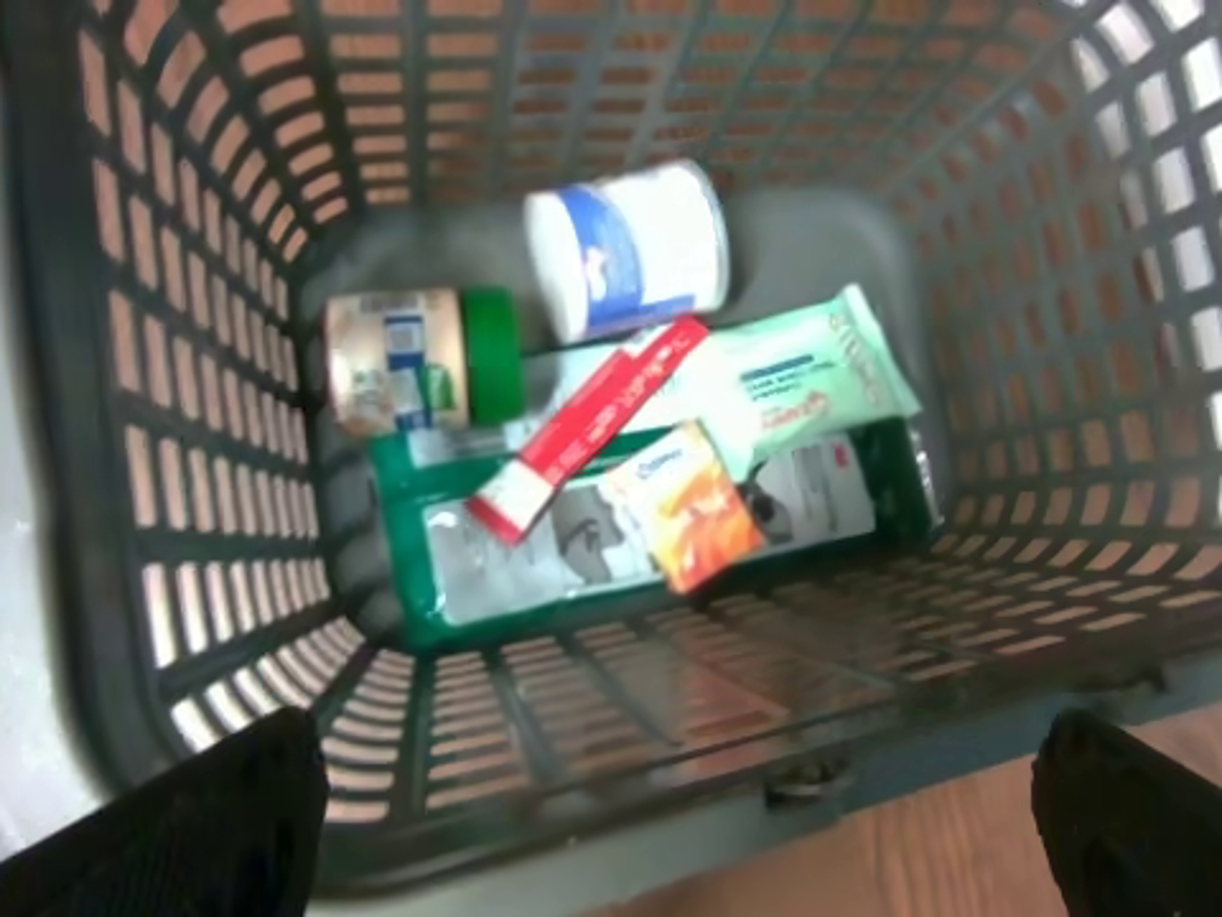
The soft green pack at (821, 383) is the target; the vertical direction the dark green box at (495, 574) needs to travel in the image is up.
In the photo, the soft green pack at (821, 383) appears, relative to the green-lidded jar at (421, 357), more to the right.
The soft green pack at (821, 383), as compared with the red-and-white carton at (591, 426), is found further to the right in the image.
